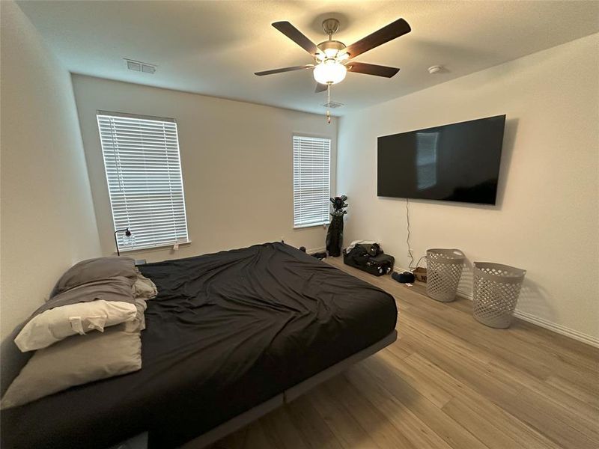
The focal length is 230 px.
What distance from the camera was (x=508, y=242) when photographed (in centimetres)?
257

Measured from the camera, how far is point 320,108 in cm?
396

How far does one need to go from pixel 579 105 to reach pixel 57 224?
4.41 m

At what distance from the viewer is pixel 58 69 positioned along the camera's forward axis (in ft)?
7.05

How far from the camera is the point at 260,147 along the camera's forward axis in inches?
150

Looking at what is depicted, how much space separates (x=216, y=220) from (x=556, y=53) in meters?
4.16

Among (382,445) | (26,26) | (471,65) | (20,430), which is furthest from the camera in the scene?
(471,65)

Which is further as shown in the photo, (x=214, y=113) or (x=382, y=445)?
(x=214, y=113)

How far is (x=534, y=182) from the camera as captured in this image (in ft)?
7.70

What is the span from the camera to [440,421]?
4.86 ft

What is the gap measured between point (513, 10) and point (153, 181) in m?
3.84

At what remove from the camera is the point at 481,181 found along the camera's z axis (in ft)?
8.70

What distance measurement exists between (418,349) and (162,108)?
3.97 m

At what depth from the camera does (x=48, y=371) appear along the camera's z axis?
94 centimetres

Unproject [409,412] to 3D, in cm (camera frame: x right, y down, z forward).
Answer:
(72, 124, 154)

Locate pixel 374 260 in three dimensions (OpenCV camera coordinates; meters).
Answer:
(1.19, 0.57, 3.69)

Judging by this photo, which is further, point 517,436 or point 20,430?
point 517,436

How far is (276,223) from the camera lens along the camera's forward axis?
4.18 m

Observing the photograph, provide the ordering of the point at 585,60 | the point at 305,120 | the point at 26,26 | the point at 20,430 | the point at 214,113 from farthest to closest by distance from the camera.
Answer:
the point at 305,120, the point at 214,113, the point at 585,60, the point at 26,26, the point at 20,430

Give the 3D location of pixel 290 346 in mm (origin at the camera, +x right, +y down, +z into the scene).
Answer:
(-49, 691, 1321)

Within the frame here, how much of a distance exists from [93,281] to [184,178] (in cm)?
200

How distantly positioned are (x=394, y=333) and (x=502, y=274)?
1660 millimetres
